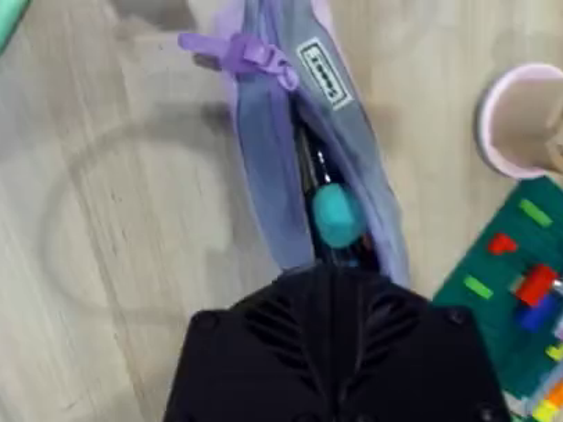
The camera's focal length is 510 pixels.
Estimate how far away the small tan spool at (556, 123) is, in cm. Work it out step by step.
True span ≈ 5.7 cm
Opposite edges: (556, 79), (556, 171)
Span in the image = 171 - 79 = 92 px
Distance from the camera = focal length * true span / span in the image = 510 * 5.7 / 92 = 31.6 cm
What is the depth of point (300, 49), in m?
0.262
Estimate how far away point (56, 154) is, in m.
0.312
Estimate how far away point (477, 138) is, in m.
0.371
